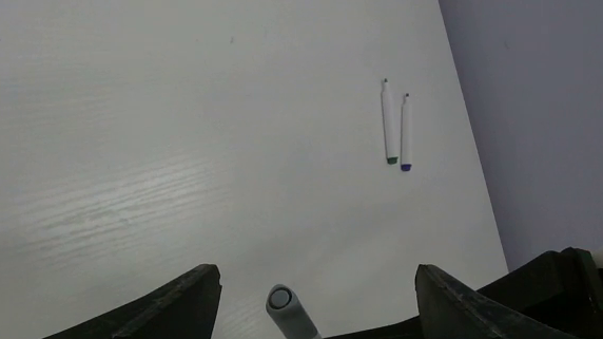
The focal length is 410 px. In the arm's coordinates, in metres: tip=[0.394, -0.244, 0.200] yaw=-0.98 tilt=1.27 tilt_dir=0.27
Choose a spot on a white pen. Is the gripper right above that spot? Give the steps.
White pen: at (406, 129)
Where the gripper would land: (132, 298)
Offset right in the picture ≈ 0.318 m
Offset up in the picture ≈ 0.233 m
Picture right, in the arm's axes = (cos(yaw), sin(yaw)) = (cos(-0.98), sin(-0.98)) = (0.557, -0.830)
Picture up, in the arm's axes = (-sin(yaw), cos(yaw)) = (0.830, 0.557)
Move = offset right * picture right + offset up * picture up = 0.318 * (0.557, -0.830) + 0.233 * (0.830, 0.557) = (0.371, -0.134) m
Target = tip + move = (0.394, -0.244) + (0.371, -0.134) = (0.765, -0.378) m
Length of the move = sqrt(0.371^2 + (-0.134)^2) = 0.394 m
Lined up (within 0.02 m)? 0.394 >= 0.02, so no
